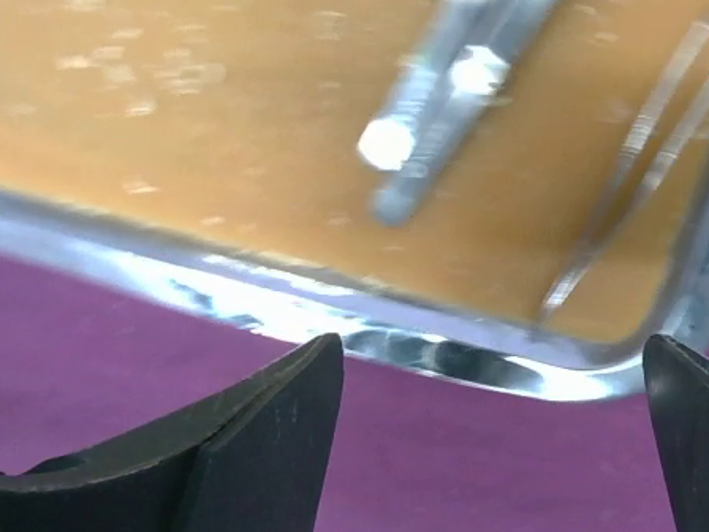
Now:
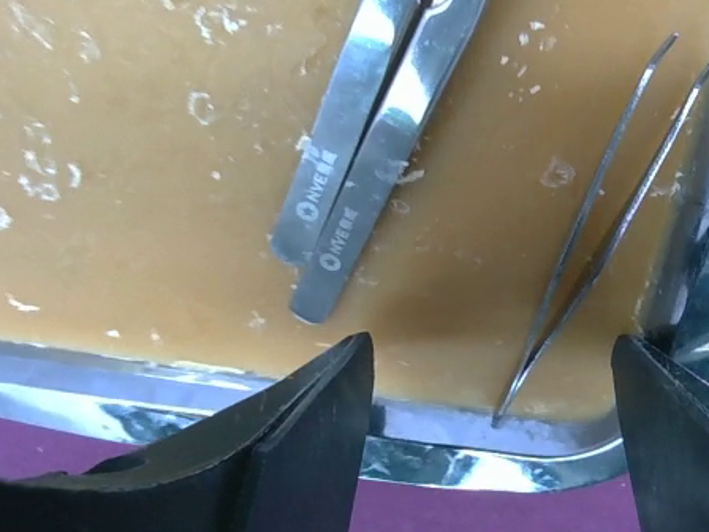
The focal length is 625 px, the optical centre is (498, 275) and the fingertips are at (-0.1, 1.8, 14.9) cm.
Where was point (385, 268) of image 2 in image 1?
[462, 182]
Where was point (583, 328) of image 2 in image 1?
[618, 254]
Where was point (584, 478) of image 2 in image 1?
[605, 392]
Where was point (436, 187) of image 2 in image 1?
[515, 113]
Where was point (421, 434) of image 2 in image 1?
[465, 337]
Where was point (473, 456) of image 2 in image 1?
[510, 361]
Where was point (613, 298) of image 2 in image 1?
[648, 228]
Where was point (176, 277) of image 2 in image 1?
[279, 173]
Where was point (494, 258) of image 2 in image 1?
[552, 182]
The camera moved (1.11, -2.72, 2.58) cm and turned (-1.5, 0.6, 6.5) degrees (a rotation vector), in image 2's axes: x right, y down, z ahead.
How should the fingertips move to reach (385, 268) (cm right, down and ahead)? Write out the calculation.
Match in image 1: (462, 182)
Lens distortion: small
With the camera's turn undone = (462, 182) rotated by (1.5, -0.6, -6.5) degrees = (444, 170)
Shift in y = 170 - 268 = -98 px
Pixels from centre = 170 - 275 = -105 px
Depth = (focal length * move down - pixels from centre * move ahead) / shift = (625 * (-2.72) - (-105) * 2.58) / (-98) = (-1700 - (-270.9)) / (-98) = -1429.1 / (-98) = 14.6 cm
Right of the camera = (x - centre x) * depth / focal length = (385 - 498) * 14.6 / 625 = -2.6 cm
Down from the camera = (y - centre y) * depth / focal length = (268 - 275) * 14.6 / 625 = -0.2 cm
From the fingertips = (right, down, depth) - fingertips = (-2.6, -0.2, 14.6) - (-0.1, 1.8, 14.9) = (-2.5, -2.0, -0.3) cm
Between the fingers? maybe
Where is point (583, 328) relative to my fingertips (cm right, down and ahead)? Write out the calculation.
Match in image 1: (618, 254)
Lens distortion: small
With the camera's turn undone = (618, 254) rotated by (1.5, -0.6, -6.5) degrees = (607, 225)
Shift in y = 225 - 328 = -103 px
Pixels from centre = 225 - 275 = -50 px
Depth = (focal length * move down - pixels from centre * move ahead) / shift = (625 * (-2.72) - (-50) * 2.58) / (-103) = (-1700 - (-129)) / (-103) = -1571 / (-103) = 15.3 cm
Right of the camera = (x - centre x) * depth / focal length = (583 - 498) * 15.3 / 625 = 2.1 cm
Down from the camera = (y - centre y) * depth / focal length = (328 - 275) * 15.3 / 625 = 1.3 cm
From the fingertips = (right, down, depth) - fingertips = (2.1, 1.3, 15.3) - (-0.1, 1.8, 14.9) = (2.2, -0.5, 0.4) cm
Between the fingers? maybe
